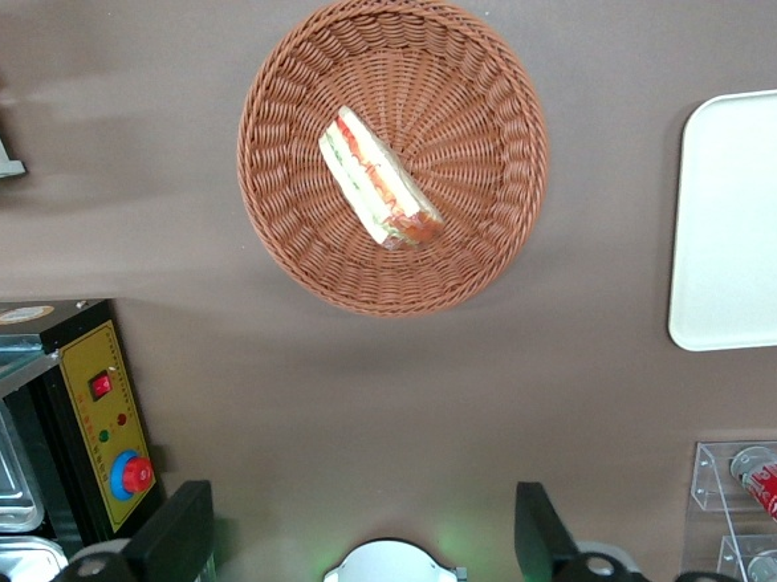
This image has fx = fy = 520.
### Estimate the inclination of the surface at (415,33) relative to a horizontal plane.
64°.

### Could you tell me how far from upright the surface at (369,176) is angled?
48°.

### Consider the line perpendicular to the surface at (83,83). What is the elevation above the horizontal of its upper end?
90°.

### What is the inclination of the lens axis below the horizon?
72°.

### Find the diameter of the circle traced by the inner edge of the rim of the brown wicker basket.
0.28 m.

